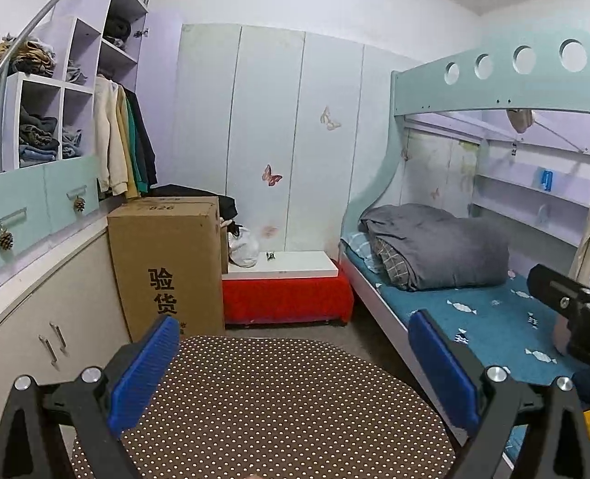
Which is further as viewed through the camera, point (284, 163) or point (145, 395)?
point (284, 163)

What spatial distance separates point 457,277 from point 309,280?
0.846m

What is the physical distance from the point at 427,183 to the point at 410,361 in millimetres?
1370

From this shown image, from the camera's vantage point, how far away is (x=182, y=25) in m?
1.230

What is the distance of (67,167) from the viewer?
2.466 ft

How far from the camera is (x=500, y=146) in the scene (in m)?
1.680

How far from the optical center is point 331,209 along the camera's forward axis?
1.860 meters

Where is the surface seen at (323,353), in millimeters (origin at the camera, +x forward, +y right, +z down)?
(534, 58, 228)

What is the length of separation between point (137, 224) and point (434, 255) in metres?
1.385

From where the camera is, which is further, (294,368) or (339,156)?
(339,156)

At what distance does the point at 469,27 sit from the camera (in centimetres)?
153.9

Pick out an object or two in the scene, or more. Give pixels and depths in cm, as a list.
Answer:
- box (166, 268): 105.3 cm
- tabletop (272, 424): 36.2 cm

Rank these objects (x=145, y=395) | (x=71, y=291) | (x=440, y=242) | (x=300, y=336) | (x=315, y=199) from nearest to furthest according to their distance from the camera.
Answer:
1. (x=145, y=395)
2. (x=71, y=291)
3. (x=440, y=242)
4. (x=300, y=336)
5. (x=315, y=199)

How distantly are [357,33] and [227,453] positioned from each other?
6.975 feet

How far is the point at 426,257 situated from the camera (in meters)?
1.335

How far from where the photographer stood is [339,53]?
4.992 ft

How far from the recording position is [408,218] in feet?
5.540

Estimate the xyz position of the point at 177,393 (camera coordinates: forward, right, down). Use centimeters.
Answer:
(39.5, -19.8, 26.1)
